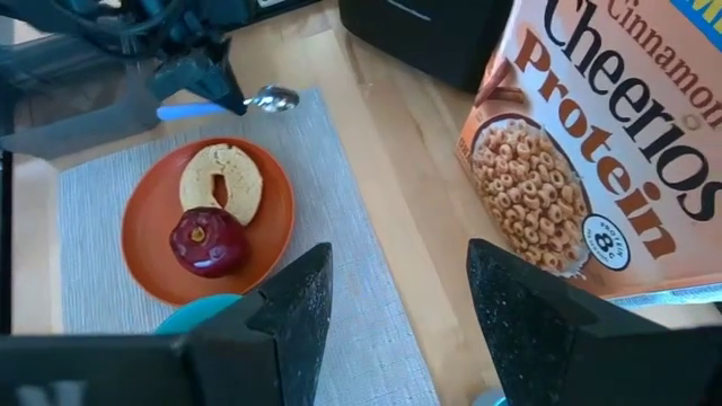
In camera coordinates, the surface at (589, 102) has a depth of 22 cm.
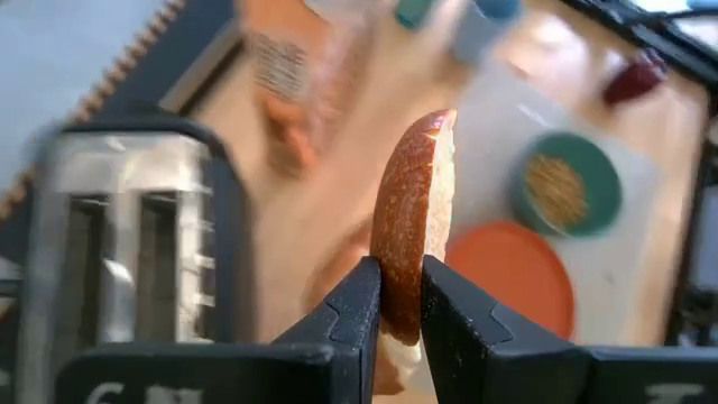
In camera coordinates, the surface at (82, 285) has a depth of 24 cm.
